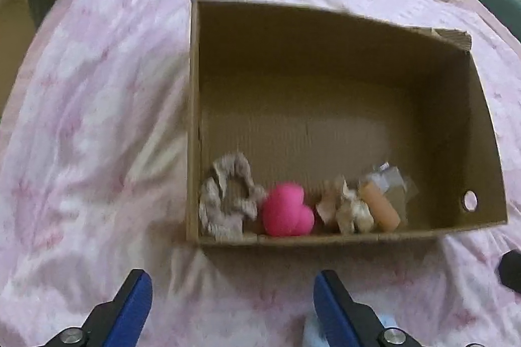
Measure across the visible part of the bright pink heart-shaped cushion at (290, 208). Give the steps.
Real size ≈ 4.8 cm
Edge pixels: (260, 210), (314, 208)
Apparent size = √((314 - 260)² + (210 - 208)²) = 54 px
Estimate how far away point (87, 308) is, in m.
0.215
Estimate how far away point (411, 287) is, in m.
0.248
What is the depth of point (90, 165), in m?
0.285
